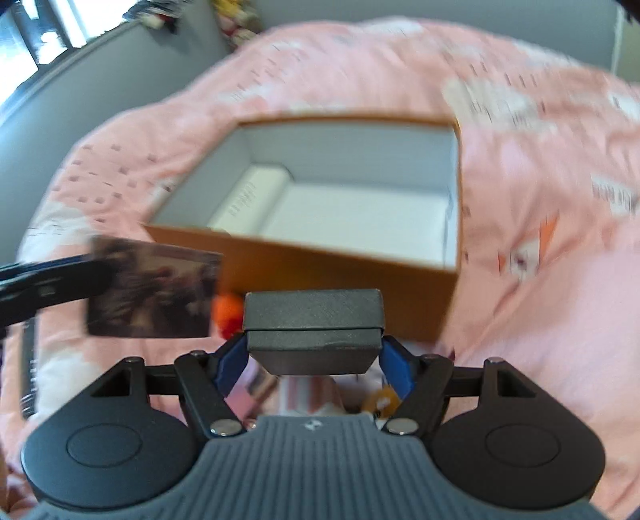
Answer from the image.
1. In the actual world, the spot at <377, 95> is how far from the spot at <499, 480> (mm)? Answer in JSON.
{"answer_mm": 495}
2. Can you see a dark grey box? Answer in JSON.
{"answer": true}
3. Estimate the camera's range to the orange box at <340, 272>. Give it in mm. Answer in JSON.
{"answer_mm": 213}
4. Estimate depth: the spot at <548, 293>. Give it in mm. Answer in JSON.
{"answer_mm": 201}
